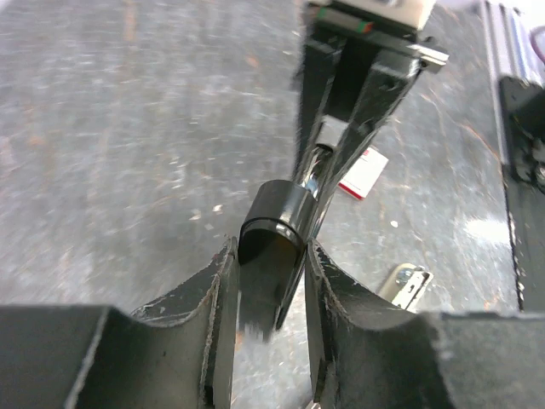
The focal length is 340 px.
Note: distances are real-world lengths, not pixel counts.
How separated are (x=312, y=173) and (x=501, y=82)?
1.574 ft

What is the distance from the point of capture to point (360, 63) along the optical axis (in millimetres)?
184

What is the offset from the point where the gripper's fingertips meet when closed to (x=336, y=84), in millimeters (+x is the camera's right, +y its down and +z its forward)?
(39, -95, 59)

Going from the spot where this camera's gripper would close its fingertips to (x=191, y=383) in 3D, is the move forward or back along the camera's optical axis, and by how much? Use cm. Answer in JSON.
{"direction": "back", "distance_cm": 10.0}

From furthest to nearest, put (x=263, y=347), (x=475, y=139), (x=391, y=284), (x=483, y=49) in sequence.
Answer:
(x=483, y=49) → (x=475, y=139) → (x=391, y=284) → (x=263, y=347)

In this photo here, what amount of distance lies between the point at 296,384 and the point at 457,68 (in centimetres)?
52.2

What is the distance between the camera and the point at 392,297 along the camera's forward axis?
1.111ft

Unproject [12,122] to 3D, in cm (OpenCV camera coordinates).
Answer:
(-29.5, -9.2, 36.7)

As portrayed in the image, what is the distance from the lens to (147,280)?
0.32m

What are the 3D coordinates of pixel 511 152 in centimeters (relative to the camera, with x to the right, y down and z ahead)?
(32.7, -7.5, 46.3)

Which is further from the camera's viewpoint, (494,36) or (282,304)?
(494,36)

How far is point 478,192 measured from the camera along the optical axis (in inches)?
16.86

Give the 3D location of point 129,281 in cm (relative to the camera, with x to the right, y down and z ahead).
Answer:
(-14.1, 7.2, 31.5)

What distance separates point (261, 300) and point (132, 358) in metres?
0.12

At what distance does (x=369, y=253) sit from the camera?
36.7 cm

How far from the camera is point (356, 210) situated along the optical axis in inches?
15.30

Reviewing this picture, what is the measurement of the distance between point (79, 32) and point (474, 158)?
0.56 metres

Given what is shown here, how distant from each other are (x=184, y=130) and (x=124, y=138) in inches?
2.65

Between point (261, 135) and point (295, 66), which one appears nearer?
point (261, 135)

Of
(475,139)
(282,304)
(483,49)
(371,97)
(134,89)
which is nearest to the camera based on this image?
(282,304)

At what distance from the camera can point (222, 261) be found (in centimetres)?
11.4

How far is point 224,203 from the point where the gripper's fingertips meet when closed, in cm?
22.5

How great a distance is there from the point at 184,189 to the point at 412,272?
25.6 cm

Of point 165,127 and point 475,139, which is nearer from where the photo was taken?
point 165,127

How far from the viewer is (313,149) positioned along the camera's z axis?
22.1 cm

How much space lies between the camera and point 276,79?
0.46m

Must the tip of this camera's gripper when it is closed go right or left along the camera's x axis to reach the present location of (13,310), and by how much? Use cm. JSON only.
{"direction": "left", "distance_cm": 2.5}
